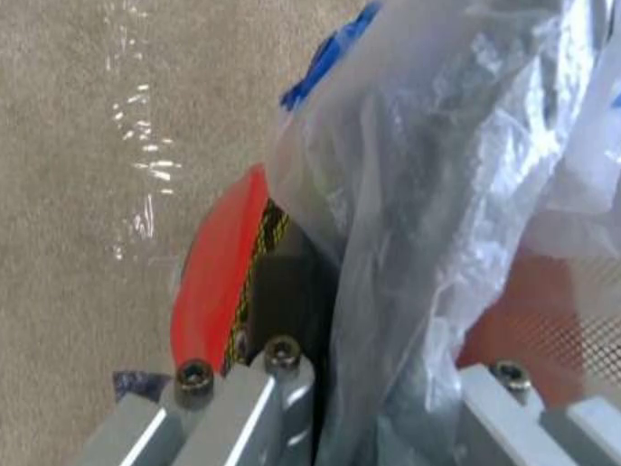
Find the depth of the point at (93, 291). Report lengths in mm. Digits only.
385
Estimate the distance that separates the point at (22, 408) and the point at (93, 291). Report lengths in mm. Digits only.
92
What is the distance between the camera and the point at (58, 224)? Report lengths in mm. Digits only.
376
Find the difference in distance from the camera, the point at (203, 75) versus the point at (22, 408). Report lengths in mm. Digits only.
102
